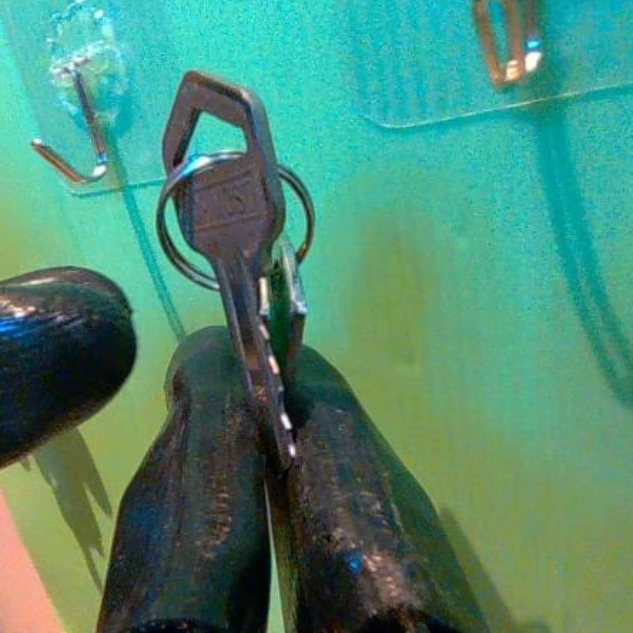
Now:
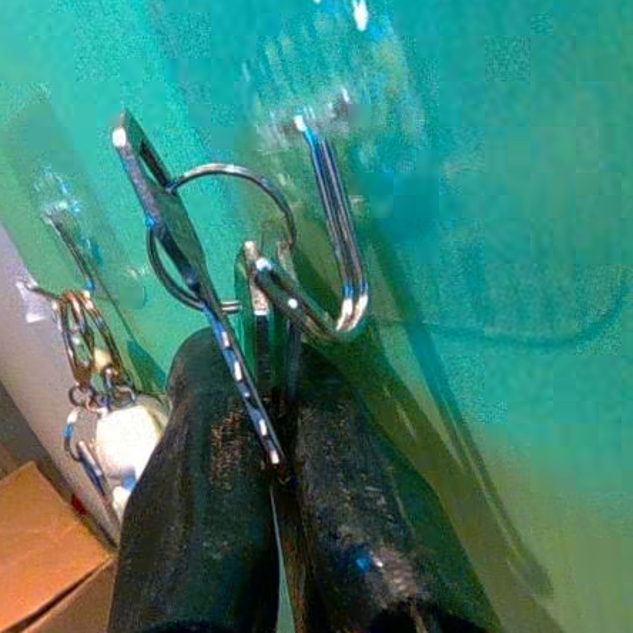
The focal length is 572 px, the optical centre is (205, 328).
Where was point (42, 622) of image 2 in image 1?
out of view
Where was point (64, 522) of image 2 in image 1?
out of view
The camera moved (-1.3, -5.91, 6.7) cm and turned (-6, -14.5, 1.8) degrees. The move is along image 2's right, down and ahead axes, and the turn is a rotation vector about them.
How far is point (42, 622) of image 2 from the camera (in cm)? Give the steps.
In image 1: out of view, so can't triangulate
Depth by eye: about 67.3 cm
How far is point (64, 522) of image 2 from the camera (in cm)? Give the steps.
In image 1: out of view, so can't triangulate
Depth by eye: about 79.7 cm
